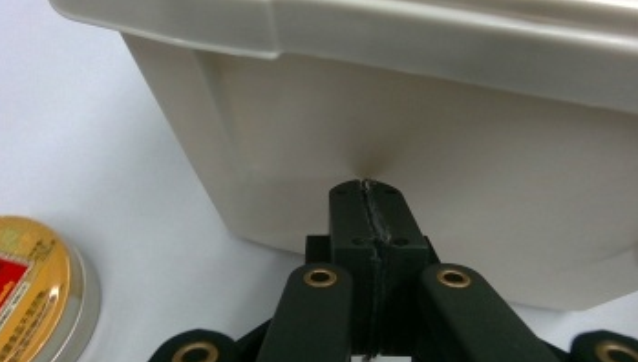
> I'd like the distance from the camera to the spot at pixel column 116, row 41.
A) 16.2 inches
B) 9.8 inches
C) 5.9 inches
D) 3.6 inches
B
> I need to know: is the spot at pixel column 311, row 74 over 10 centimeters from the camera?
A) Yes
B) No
B
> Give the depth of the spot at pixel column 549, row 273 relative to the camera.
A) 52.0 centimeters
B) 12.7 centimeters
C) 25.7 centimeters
B
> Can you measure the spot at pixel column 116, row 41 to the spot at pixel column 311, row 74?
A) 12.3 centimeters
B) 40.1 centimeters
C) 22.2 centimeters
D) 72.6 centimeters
C
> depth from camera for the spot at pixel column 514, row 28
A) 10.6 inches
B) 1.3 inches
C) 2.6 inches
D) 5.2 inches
C
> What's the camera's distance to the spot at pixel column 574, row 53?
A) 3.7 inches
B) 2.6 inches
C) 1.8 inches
B
